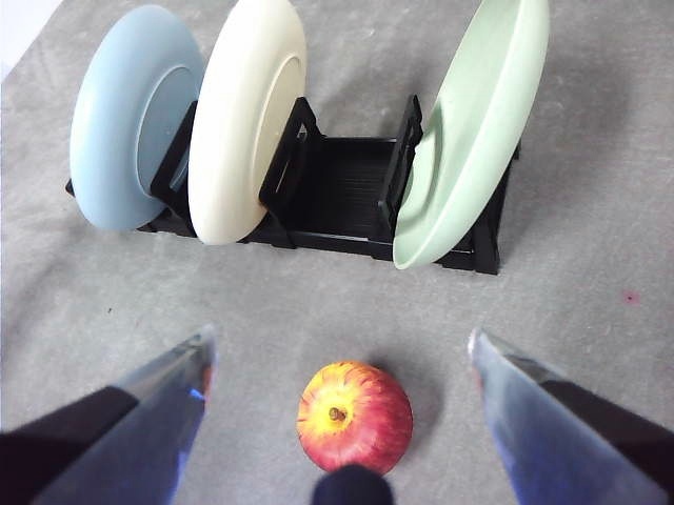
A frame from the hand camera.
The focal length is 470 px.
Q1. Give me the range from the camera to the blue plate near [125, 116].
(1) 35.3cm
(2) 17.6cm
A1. 1

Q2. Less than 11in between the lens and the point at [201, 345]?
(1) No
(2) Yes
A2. 2

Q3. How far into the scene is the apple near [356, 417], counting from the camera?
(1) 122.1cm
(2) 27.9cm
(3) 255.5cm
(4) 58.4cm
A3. 2

